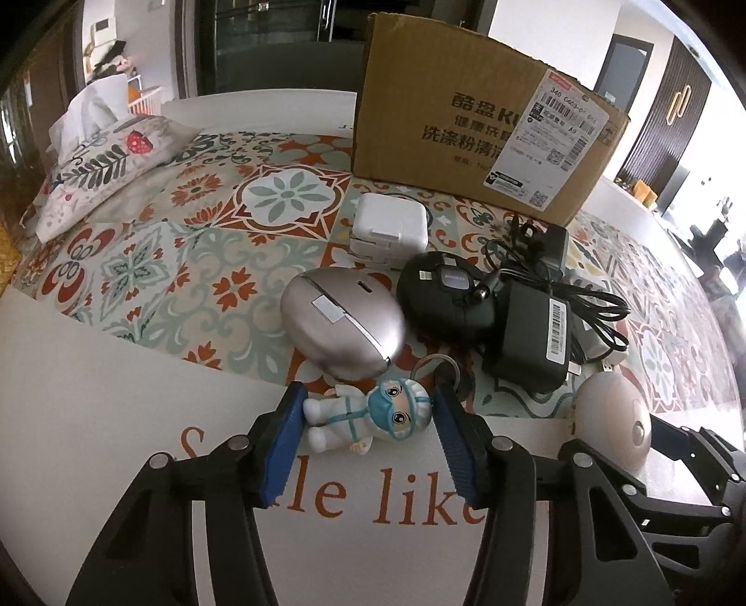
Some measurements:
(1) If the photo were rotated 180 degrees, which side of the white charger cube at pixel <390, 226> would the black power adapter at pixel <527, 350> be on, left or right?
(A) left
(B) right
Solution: A
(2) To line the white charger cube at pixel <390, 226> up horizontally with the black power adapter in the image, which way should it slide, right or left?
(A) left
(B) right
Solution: B
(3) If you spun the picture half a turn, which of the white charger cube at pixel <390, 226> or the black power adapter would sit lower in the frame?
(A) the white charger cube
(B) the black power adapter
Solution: A
